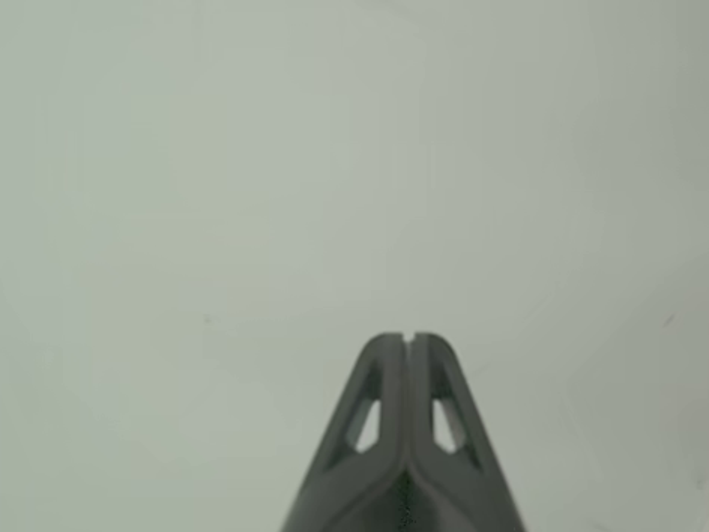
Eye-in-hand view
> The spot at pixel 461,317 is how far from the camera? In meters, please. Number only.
0.654
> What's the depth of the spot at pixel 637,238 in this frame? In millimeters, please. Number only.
613
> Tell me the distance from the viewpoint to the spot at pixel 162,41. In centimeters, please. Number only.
54.1
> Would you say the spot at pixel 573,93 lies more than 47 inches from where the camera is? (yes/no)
no
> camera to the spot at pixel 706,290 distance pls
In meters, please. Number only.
0.639
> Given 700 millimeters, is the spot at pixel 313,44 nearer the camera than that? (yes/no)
yes
